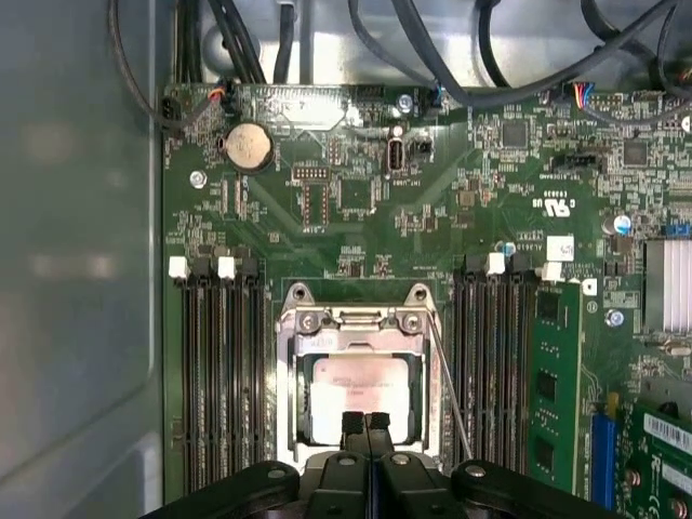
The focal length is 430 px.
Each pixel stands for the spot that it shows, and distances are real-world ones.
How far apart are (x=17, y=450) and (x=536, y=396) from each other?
0.188 meters

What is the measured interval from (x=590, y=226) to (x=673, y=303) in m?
0.048

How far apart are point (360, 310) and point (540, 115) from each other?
0.406 ft

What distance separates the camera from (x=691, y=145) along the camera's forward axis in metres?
0.201

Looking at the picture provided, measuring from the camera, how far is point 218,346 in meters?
0.195

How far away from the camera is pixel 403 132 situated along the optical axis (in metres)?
0.197

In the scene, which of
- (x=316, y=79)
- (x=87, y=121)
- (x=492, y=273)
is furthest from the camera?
(x=316, y=79)

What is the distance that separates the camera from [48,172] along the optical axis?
0.394 ft

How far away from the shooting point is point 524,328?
195mm

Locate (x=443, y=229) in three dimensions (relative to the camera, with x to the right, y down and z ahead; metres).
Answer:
(0.046, -0.016, 0.199)

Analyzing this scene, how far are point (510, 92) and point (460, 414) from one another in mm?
148

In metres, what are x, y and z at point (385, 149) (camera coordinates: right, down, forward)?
(0.019, -0.052, 0.196)

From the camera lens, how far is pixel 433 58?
15.8 centimetres

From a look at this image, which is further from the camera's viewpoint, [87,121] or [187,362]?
[187,362]

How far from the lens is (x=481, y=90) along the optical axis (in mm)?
196

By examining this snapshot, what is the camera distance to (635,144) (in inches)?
7.85

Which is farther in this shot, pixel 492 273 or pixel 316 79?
pixel 316 79

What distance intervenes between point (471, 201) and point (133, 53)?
0.512ft

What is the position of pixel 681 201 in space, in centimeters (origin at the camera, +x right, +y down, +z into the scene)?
(16.0, -3.0, 20.1)

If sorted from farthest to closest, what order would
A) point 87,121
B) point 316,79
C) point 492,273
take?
point 316,79, point 492,273, point 87,121

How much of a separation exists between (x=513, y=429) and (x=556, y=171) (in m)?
0.122

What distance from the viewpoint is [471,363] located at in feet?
0.648

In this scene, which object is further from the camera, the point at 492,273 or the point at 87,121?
the point at 492,273
